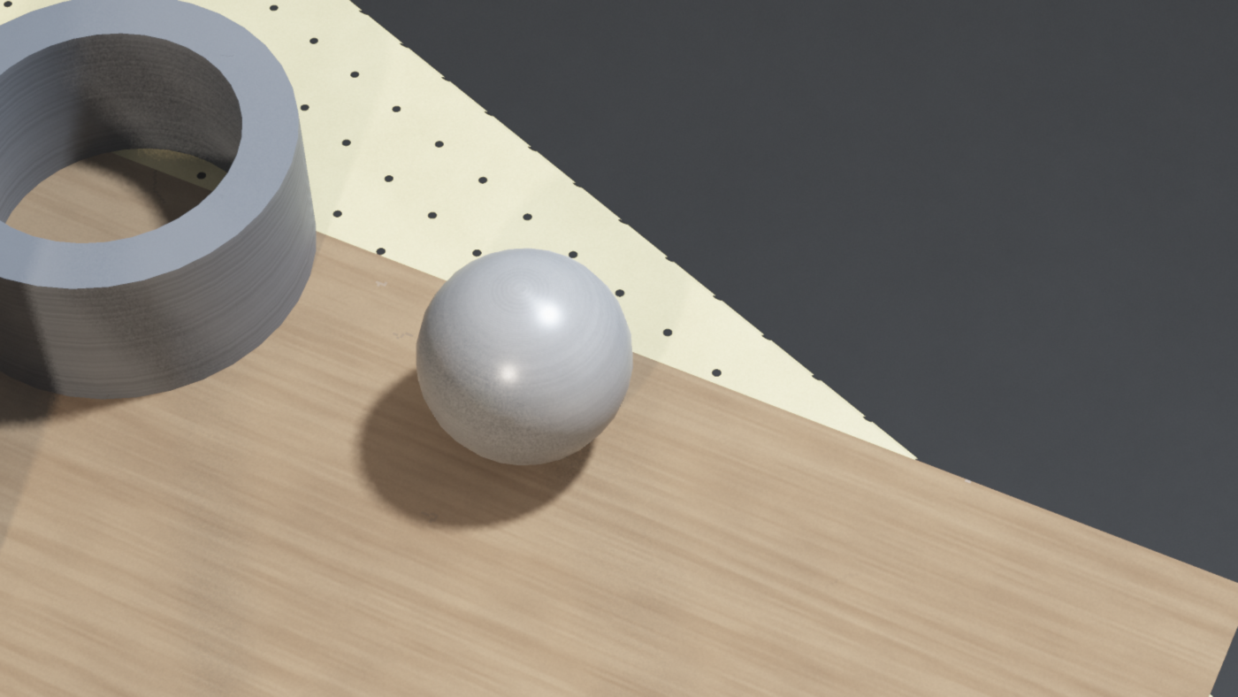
**distance from camera to the ball located at (523,356) in centimeters? Number only.**
67.2

**Which of these is closer to the viewer: the spot at pixel (1218,108) or the spot at pixel (115,195)?**
spot at pixel (115,195)

**Tell me: the spot at pixel (340,234) or the spot at pixel (1088,38), which is nearer the camera?**
spot at pixel (340,234)

**From where this photo was taken, how far away is the spot at pixel (794,344) in centimeters? Number only.**
187.2

**The spot at pixel (368,338) — depth in centimeters? Number only.**
74.1

**Depth to the spot at pixel (328,431), please. Report lengths in centimeters. Number only.**
72.2

